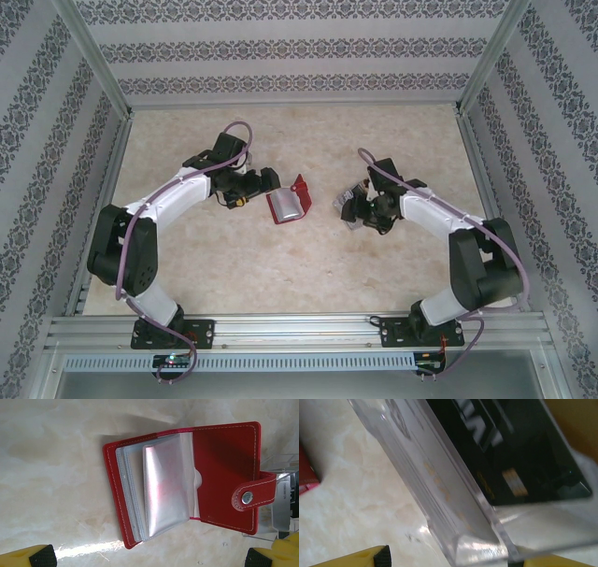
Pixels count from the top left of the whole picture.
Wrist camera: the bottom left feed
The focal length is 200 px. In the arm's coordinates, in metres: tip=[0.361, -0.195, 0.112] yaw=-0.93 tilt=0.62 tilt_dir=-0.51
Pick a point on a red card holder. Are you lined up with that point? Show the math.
Red card holder: at (182, 483)
Spot straight below the gripper: (91, 504)
Gap right in the picture ≈ 0.087 m
Gap up in the picture ≈ 0.013 m
Picture right, in the arm's axes = (cos(yaw), sin(yaw)) = (cos(-0.93), sin(-0.93)) = (0.598, -0.802)
Picture up, in the arm's axes = (-sin(yaw), cos(yaw)) = (0.802, 0.598)
Move = gap right · picture right + gap up · picture up = 0.087 · (0.598, -0.802) + 0.013 · (0.802, 0.598) = (0.062, -0.062) m
New position = tip + move = (0.361, -0.195) + (0.062, -0.062) = (0.423, -0.257) m
Distance to move = √(0.062² + (-0.062)²) = 0.088 m
Lined up (within 0.02 m)? 0.088 ≥ 0.02, so no
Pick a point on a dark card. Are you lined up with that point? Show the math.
Dark card: at (292, 499)
Spot straight below the gripper: (91, 504)
Gap right in the picture ≈ 0.275 m
Gap up in the picture ≈ -0.026 m (measured in the arm's xy plane; from this camera angle, the point appears above the landing spot)
Picture right, in the arm's axes = (cos(yaw), sin(yaw)) = (cos(-0.93), sin(-0.93)) = (0.598, -0.802)
Picture up, in the arm's axes = (-sin(yaw), cos(yaw)) = (0.802, 0.598)
Move = gap right · picture right + gap up · picture up = 0.275 · (0.598, -0.802) + (-0.026) · (0.802, 0.598) = (0.144, -0.236) m
New position = tip + move = (0.361, -0.195) + (0.144, -0.236) = (0.505, -0.431) m
Distance to move = √(0.144² + (-0.236)²) = 0.276 m
Lined up (within 0.02 m)? 0.276 ≥ 0.02, so no
